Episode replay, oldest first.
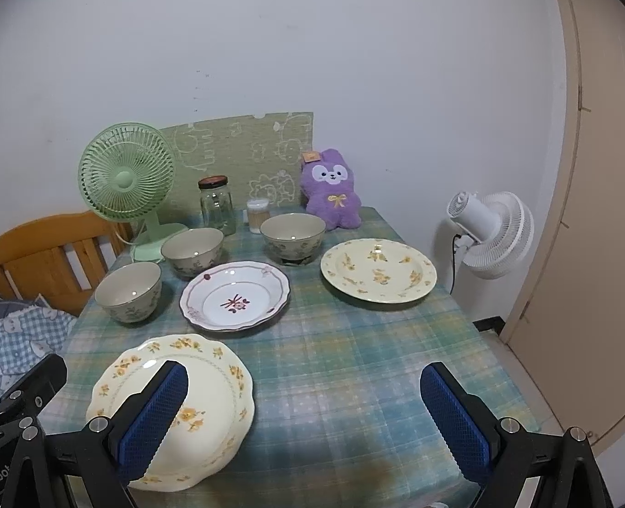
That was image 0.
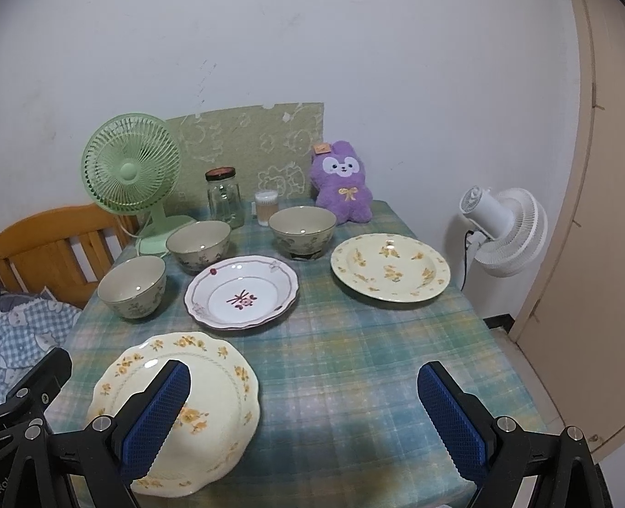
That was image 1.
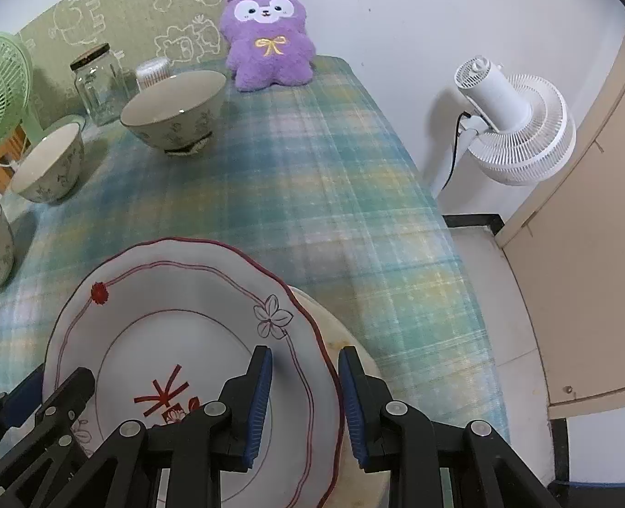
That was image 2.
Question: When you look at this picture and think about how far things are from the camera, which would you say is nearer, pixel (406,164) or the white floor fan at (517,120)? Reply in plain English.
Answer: It's pixel (406,164).

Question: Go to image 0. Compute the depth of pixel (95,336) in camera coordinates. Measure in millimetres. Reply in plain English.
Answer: Around 366 mm.

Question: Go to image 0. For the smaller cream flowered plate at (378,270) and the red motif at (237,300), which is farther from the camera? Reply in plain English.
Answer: The farther one is the smaller cream flowered plate.

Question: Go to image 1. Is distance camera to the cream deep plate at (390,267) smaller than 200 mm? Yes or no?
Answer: No

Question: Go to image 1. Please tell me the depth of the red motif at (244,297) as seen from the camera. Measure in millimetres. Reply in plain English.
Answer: It's roughly 436 mm from the lens.

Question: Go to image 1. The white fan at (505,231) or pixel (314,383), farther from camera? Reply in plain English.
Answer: The white fan at (505,231), by depth.

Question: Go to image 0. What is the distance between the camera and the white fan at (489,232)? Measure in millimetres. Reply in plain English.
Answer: That's 712 mm.

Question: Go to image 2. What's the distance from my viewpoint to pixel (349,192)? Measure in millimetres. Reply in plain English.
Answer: It's about 270 mm away.

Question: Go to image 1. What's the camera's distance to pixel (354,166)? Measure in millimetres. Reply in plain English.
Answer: I'd estimate 664 mm.

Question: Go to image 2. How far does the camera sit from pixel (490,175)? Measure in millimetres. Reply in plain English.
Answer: Roughly 512 mm from the viewpoint.

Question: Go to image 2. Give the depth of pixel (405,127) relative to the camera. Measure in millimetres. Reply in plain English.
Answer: It's about 667 mm away.

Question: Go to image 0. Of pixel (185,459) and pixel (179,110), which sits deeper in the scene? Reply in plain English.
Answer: That would be pixel (179,110).

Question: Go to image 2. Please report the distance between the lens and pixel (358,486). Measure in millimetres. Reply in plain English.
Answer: Close to 102 mm.

